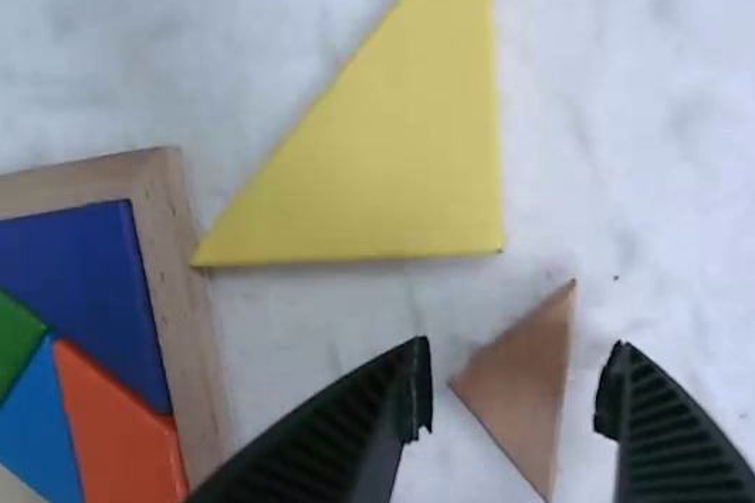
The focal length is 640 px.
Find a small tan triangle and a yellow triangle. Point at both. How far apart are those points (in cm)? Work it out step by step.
Small tan triangle: pixel (524, 387), depth ~ 13.3 cm
Yellow triangle: pixel (400, 152), depth ~ 13.2 cm
Gap in the image plane ~ 5.4 cm
Depth gap = 13.3 - 13.2 = 0.1 cm
Distance = sqrt(gap in the image plane**2 + depth gap**2) = sqrt(5.4**2 + 0.1**2) = 5.4 cm
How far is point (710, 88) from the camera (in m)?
0.126
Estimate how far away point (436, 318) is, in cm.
14.2
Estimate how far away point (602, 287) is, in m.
0.135
